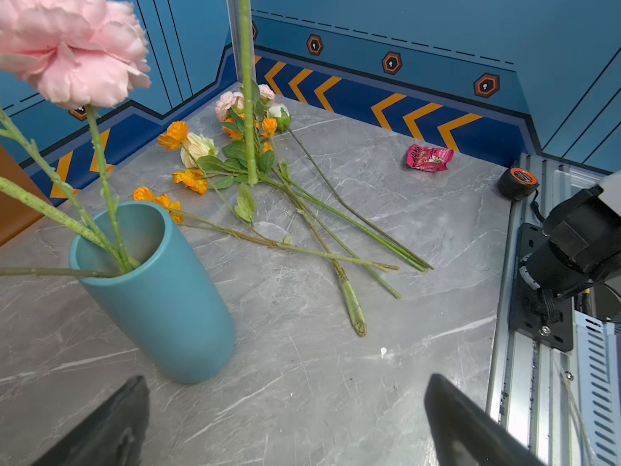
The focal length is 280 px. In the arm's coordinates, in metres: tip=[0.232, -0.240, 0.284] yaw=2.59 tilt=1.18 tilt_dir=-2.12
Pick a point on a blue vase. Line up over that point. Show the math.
Blue vase: pixel (162, 302)
Spot straight below the gripper: (288, 461)
Gap right in the picture ≈ -0.095 m
Gap up in the picture ≈ 0.080 m
Picture right, in the arm's axes = (cos(yaw), sin(yaw)) = (cos(2.59), sin(2.59)) = (-0.852, 0.524)
Picture up, in the arm's axes = (-sin(yaw), cos(yaw)) = (-0.524, -0.852)
Move = gap right * picture right + gap up * picture up = -0.095 * (-0.852, 0.524) + 0.080 * (-0.524, -0.852) = (0.039, -0.118) m
New position = tip + move = (0.232, -0.240) + (0.039, -0.118) = (0.271, -0.358) m
Length of the move = sqrt(0.039^2 + (-0.118)^2) = 0.124 m
Lined up already (within 0.02 m)? 0.124 >= 0.02, so no
